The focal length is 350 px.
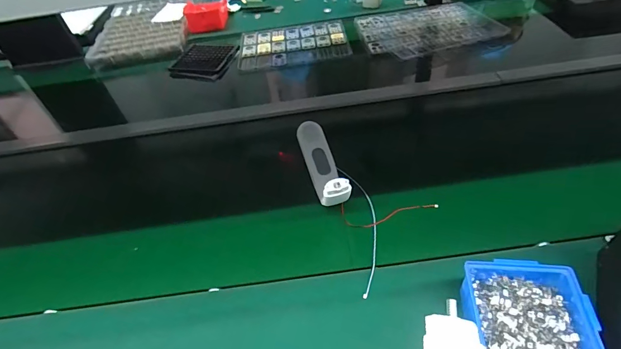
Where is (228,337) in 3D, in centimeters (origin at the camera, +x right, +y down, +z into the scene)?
(-10.8, 21.4, 45.6)

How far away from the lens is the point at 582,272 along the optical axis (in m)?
0.47

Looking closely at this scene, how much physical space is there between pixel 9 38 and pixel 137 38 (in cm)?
38.5

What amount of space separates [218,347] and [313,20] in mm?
1039

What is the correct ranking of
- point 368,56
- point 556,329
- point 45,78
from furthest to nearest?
point 45,78 > point 368,56 > point 556,329

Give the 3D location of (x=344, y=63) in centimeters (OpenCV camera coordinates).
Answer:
(9.6, -31.6, 98.7)

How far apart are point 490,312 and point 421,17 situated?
0.96 metres

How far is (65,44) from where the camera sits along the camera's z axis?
1.15 meters

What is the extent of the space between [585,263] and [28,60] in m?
1.57

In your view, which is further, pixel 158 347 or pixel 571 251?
pixel 571 251

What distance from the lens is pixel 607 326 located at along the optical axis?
1.317 feet

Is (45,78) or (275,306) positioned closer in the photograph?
(275,306)

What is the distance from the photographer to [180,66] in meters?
1.00

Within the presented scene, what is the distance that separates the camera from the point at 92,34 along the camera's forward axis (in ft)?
4.02

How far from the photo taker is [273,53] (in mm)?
1040

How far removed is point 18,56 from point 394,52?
1.22 m

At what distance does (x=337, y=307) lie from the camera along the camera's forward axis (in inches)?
18.45

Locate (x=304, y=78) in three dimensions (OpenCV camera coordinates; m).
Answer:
(-0.019, -0.279, 1.007)

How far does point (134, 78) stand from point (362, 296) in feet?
3.94

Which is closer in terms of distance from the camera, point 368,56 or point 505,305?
point 505,305

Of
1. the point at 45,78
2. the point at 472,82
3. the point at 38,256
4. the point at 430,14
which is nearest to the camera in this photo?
the point at 38,256

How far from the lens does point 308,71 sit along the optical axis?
1.00 metres

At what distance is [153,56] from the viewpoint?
1.09 metres
